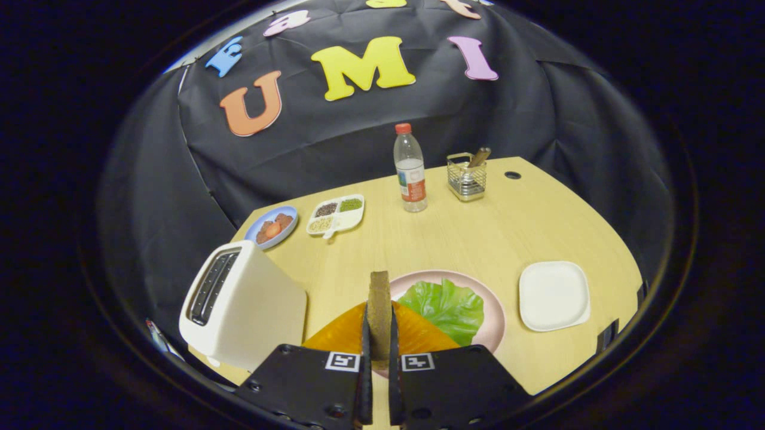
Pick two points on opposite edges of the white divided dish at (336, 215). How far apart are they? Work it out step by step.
Physical size ≈ 15.9 cm
Edges: (306, 226), (364, 207)
Size in the image = √((364 - 306)² + (226 - 207)²) = 61 px
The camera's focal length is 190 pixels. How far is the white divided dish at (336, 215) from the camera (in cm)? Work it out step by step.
Depth = focal length × physical size / size in the image = 190 × 15.9 / 61 = 49.5 cm
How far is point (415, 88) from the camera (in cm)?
56.3
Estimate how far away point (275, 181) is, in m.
0.727
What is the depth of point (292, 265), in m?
0.378
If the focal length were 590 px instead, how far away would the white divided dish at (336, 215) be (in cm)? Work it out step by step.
Depth = focal length × physical size / size in the image = 590 × 15.9 / 61 = 153.8 cm
